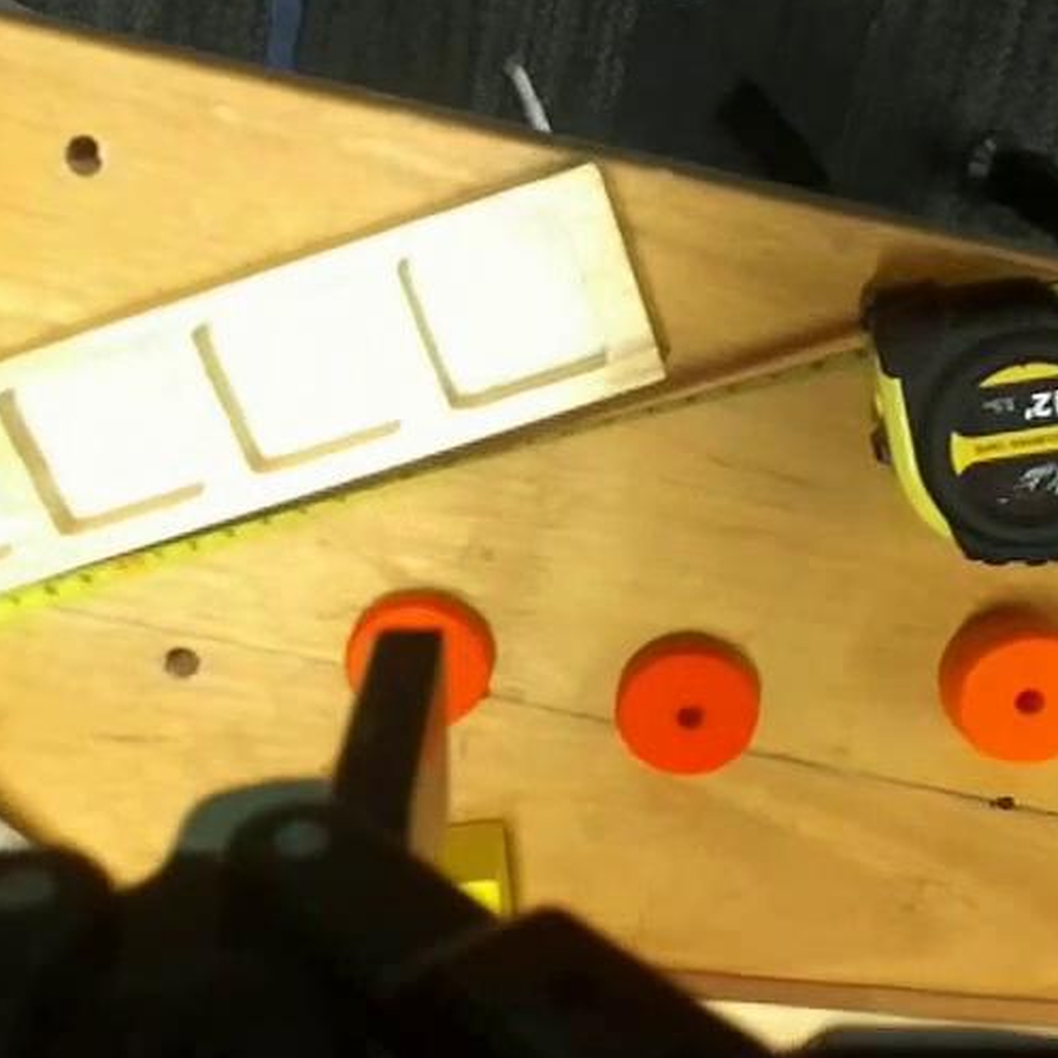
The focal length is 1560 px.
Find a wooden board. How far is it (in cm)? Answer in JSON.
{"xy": [203, 405], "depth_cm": 37.3}
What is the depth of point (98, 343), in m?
0.365
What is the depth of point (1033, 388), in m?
0.337
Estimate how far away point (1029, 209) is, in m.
1.089
